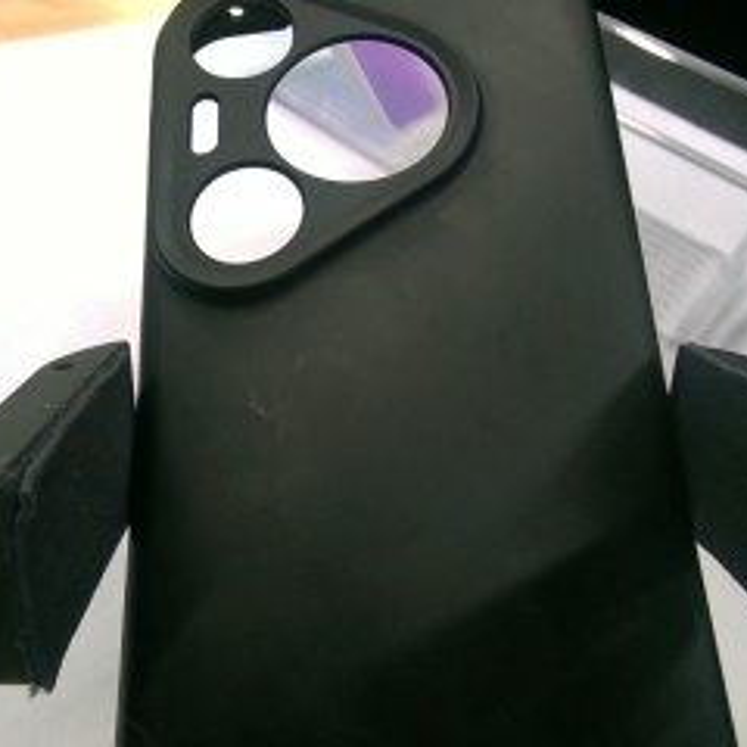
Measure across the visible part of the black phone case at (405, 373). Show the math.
Real span: about 6.8 cm
Opposite edges: (141, 373), (661, 373)
Apparent span = 661 - 141 = 520 px
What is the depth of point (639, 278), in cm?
9.1
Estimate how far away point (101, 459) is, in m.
0.081
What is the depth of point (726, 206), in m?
0.356
